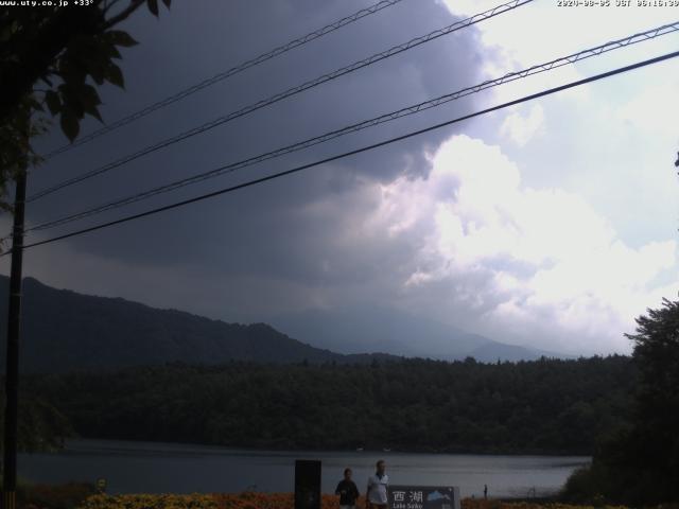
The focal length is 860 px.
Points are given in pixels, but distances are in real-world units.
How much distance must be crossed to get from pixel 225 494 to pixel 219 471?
43357 mm

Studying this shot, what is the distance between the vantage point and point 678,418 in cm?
3634

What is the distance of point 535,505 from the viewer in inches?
956

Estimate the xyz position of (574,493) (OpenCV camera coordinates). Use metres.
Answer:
(11.36, 11.56, 41.78)

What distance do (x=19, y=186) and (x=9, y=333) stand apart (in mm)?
3640

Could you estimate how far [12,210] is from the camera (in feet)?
62.7

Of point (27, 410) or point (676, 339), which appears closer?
point (27, 410)

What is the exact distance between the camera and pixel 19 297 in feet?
67.5

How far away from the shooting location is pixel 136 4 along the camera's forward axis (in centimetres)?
450

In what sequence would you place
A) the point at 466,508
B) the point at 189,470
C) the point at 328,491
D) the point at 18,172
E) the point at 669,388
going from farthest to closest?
the point at 189,470 → the point at 328,491 → the point at 669,388 → the point at 466,508 → the point at 18,172

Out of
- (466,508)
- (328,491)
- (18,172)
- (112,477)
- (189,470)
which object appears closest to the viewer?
(18,172)

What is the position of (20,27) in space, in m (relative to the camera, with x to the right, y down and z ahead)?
(-1.79, -1.28, 4.85)

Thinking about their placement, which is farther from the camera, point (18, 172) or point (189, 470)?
point (189, 470)

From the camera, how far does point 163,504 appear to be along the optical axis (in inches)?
854

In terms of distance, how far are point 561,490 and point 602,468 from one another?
2491 millimetres

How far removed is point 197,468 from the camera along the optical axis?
7012 centimetres

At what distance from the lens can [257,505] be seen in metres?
22.4

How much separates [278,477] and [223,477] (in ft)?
12.8

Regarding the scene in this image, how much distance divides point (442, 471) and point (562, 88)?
60.9 meters

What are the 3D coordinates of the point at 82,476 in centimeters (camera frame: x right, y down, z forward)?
(-1613, 1394, 5422)

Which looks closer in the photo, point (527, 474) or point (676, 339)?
point (676, 339)

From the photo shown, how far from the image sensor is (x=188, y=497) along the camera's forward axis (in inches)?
886

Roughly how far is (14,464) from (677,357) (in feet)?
96.4
